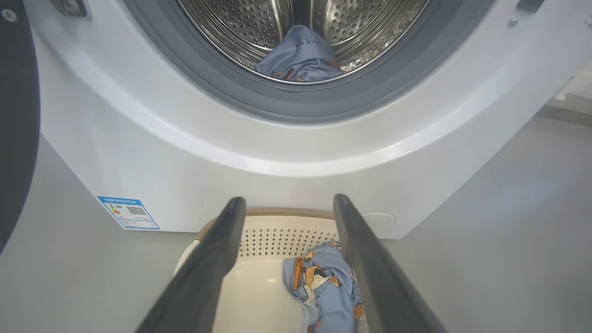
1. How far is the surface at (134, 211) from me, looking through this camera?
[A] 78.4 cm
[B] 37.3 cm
[B]
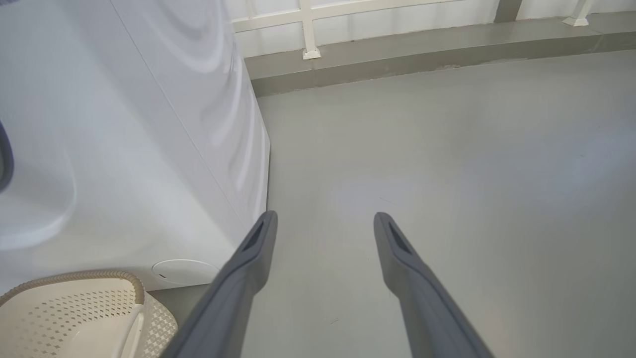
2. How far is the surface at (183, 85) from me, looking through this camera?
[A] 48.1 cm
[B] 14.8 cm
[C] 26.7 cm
[C]
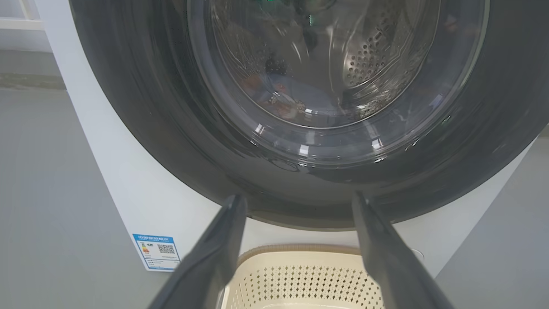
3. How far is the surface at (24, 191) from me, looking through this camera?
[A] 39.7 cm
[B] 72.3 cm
[B]
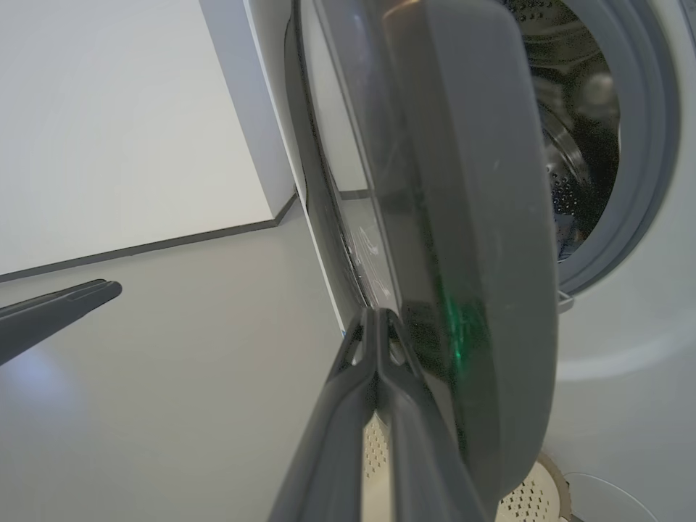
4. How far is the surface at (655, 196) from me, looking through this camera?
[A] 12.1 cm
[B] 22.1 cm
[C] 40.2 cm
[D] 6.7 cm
[B]
